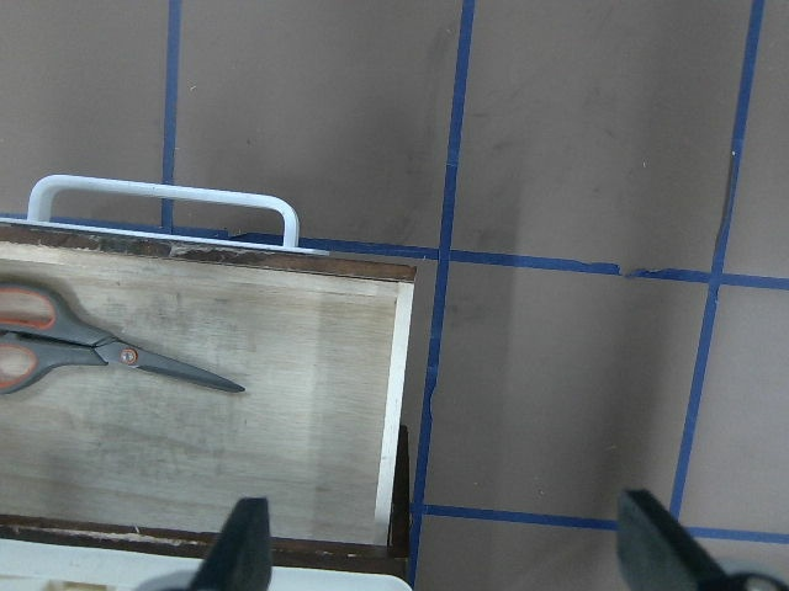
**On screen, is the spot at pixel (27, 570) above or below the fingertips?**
In the image, the spot at pixel (27, 570) is below the fingertips.

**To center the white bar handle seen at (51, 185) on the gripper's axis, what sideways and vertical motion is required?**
Go 22.7 cm left and 10.9 cm up.

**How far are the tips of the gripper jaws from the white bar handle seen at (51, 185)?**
32.4 cm from the fingertips.

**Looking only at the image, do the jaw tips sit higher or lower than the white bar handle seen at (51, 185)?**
The jaw tips are lower in the image.

